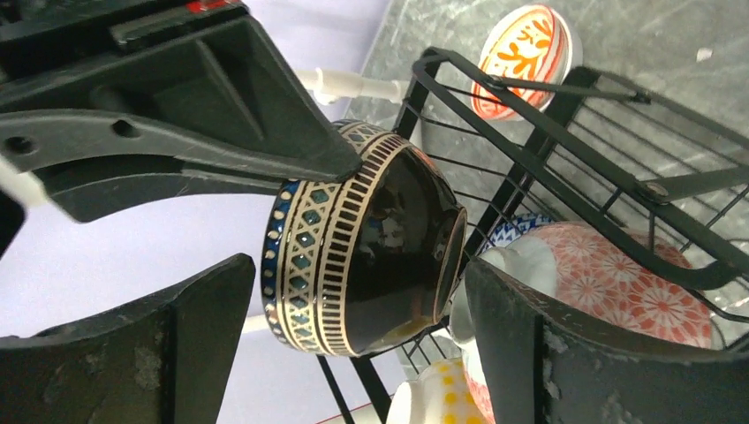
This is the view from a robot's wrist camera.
(1) How far does the camera sit from the bowl at pixel (365, 236) in inches?
Solution: Roughly 5.2 inches.
(2) distance from camera to the dish rack in inches?
Solution: Roughly 5.6 inches.
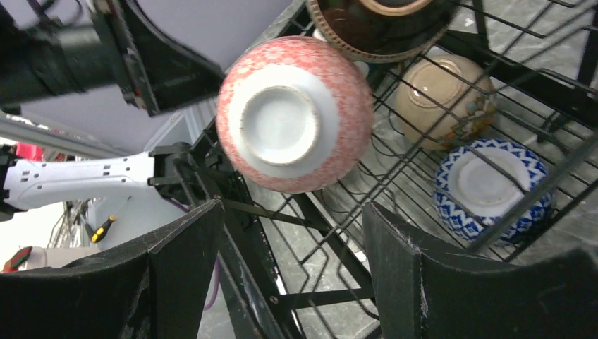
(3) How far does the camera sit from the blue-and-white bowl at pixel (476, 185) in inches?
Solution: Roughly 11.5 inches.
(4) distance from camera to the pink flower-patterned bowl at pixel (295, 114) in inches?
Solution: Roughly 7.0 inches.
